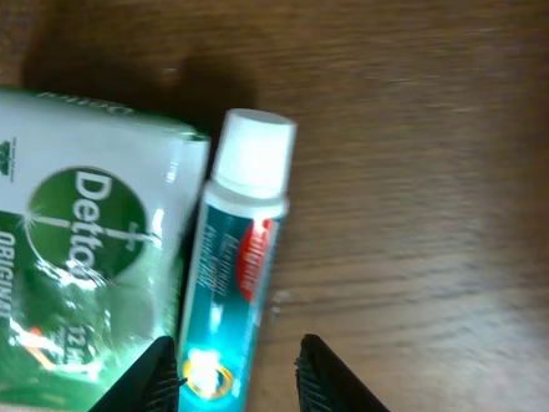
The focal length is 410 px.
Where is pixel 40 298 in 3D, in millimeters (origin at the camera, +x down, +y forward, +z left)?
(22, 91, 56)

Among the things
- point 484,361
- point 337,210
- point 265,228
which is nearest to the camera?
point 265,228

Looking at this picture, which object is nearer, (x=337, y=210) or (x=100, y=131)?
(x=100, y=131)

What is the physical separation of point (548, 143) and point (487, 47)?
33 mm

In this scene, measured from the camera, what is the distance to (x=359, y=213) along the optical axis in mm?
124

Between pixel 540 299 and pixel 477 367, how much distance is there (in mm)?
32

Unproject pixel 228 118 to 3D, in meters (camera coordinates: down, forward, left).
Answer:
(-0.020, 0.095, 0.011)

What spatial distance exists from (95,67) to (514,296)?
146 millimetres

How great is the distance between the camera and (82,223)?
0.085 m

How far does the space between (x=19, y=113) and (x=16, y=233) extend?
0.026 meters

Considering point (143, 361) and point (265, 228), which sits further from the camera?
point (265, 228)

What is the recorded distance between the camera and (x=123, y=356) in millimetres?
99

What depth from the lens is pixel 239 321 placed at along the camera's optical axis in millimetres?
107

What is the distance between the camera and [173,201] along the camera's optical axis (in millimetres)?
88

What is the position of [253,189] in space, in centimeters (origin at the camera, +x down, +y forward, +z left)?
(-0.4, 9.6, 0.5)

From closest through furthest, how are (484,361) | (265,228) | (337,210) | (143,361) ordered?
1. (143,361)
2. (265,228)
3. (337,210)
4. (484,361)

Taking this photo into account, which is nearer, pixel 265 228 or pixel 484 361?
pixel 265 228

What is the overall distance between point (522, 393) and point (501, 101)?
0.106m

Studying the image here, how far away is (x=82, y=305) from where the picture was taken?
9.2cm

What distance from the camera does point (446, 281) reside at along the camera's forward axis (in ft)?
0.436

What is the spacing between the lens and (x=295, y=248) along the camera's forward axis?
12.6cm

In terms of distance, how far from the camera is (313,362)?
7.9cm

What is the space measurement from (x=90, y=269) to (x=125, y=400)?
0.037 metres
